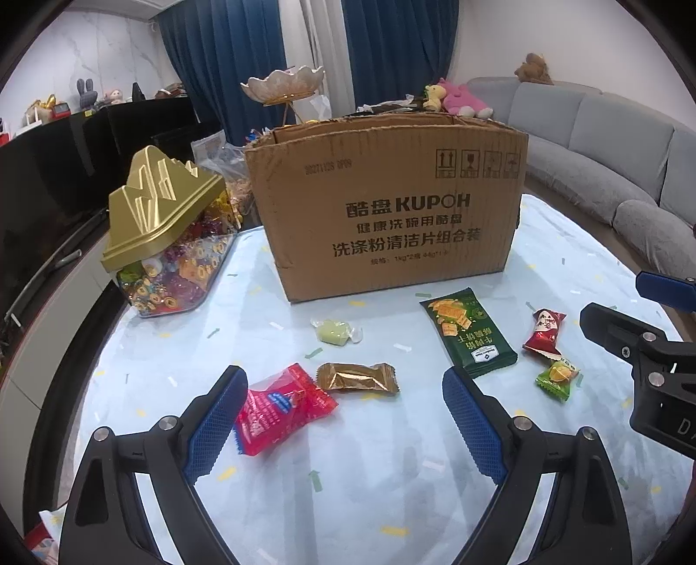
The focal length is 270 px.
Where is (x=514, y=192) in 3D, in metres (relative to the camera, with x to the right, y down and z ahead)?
(0.148, -0.090, 0.187)

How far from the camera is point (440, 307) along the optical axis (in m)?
0.215

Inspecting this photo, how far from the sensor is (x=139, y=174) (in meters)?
0.216

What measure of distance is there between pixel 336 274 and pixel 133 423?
23.6cm

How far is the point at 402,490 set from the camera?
0.399ft

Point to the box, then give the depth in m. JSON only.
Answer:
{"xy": [391, 226], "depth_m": 0.206}

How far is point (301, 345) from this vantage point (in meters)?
0.216

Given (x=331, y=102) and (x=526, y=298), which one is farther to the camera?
(x=331, y=102)

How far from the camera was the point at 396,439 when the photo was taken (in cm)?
14.7

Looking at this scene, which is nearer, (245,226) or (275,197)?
(275,197)

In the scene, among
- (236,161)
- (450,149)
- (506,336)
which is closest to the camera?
(450,149)

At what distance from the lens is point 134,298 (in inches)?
9.87

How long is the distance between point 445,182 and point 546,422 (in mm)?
191

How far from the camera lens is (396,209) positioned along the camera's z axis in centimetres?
19.6

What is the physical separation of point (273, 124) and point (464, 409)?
262.5 cm

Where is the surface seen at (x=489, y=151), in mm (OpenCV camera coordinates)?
(111, -111, 163)

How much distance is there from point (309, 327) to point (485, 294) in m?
0.167

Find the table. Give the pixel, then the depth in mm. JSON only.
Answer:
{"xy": [391, 456], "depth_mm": 139}

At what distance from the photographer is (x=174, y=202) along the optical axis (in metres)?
0.243
